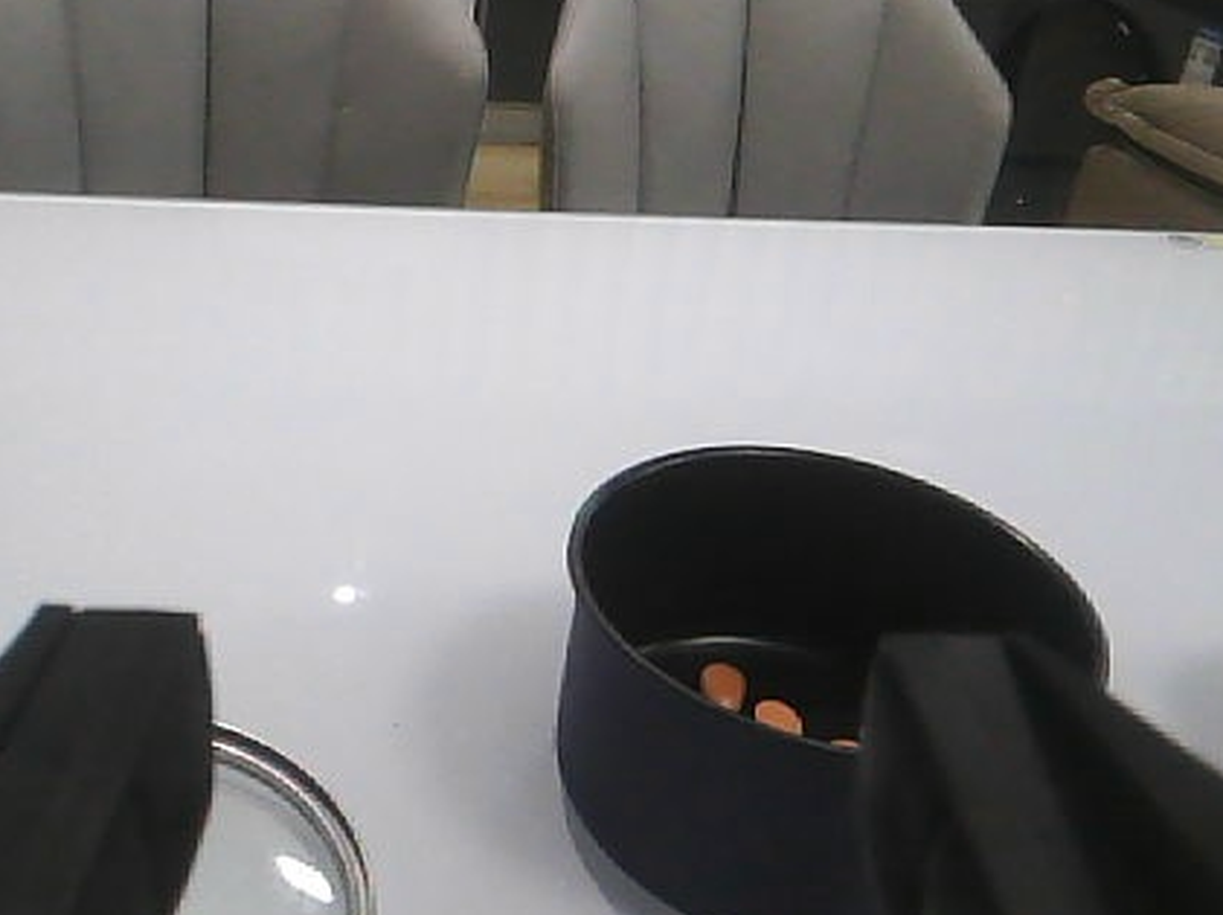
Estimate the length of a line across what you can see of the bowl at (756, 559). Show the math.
Real size ≈ 16.8 cm
Edge pixels: (624, 869), (928, 483)
Size in the image = √((928 − 624)² + (869 − 483)²) = 491 px
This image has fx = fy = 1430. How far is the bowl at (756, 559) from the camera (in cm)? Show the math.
Depth = focal length × real size ÷ size in the image = 1430 × 16.8 ÷ 491 = 48.9 cm
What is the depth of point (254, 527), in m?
0.601
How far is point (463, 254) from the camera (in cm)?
90.1
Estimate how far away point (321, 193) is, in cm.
126.8
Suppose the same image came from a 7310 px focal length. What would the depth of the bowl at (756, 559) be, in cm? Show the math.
Depth = focal length × real size ÷ size in the image = 7310 × 16.8 ÷ 491 = 250.1 cm
